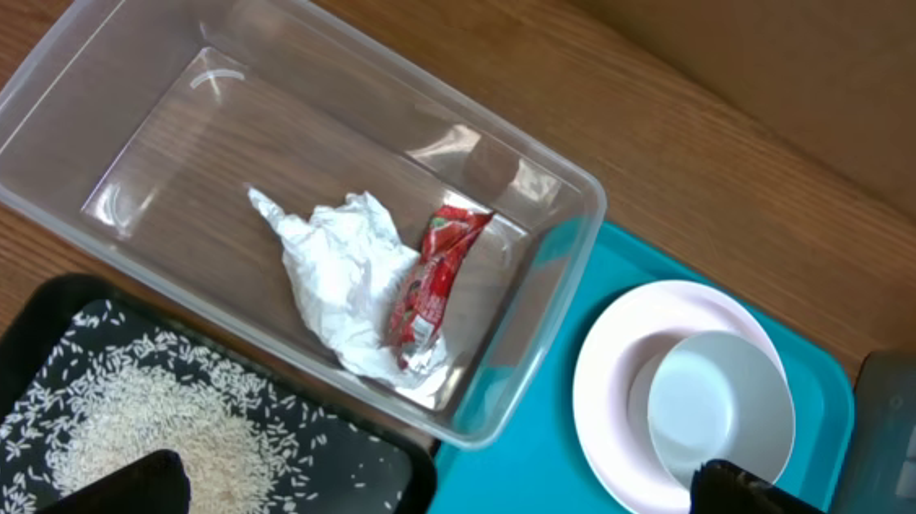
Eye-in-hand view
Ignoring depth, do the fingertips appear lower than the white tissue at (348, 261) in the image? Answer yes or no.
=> Yes.
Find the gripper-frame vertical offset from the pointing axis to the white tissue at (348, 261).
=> 6.0 cm down.
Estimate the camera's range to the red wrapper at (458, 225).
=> 39.2 cm.
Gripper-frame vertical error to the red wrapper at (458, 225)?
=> 5.4 cm down.
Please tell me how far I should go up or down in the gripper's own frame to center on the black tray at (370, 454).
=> 19.0 cm down.
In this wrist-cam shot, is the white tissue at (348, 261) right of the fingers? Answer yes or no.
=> No.
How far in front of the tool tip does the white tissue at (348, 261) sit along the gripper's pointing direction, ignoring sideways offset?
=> 24.9 cm.
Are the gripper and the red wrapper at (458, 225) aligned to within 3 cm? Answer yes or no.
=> No.
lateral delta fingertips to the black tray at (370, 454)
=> 5.1 cm left.
